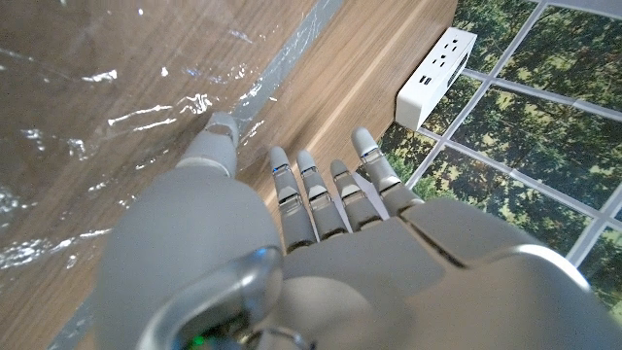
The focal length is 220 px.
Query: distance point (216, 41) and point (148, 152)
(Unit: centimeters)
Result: 7.1
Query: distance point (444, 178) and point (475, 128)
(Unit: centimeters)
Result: 9.4
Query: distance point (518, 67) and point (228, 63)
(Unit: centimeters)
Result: 46.7
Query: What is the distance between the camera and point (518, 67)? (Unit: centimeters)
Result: 35.6
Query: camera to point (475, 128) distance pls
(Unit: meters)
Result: 0.356
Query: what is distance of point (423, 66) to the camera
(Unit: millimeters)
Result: 337
